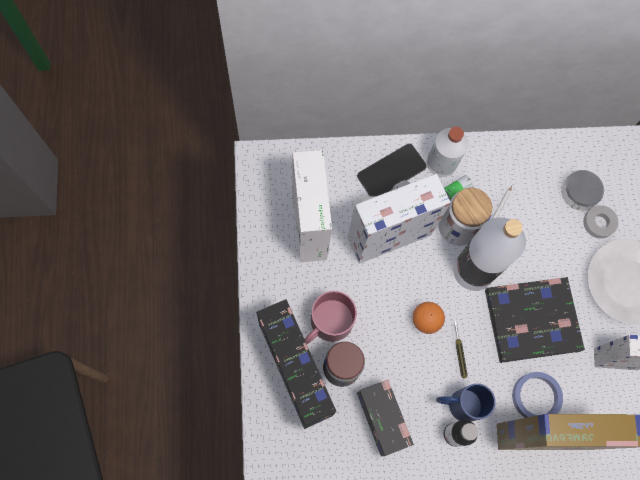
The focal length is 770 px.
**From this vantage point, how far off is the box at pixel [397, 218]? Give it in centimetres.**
About 143 cm.

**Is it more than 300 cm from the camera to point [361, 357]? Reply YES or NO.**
NO.

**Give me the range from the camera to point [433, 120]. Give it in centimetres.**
About 208 cm.

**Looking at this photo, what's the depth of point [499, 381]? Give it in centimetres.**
About 157 cm.

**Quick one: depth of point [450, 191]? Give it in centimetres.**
About 165 cm.

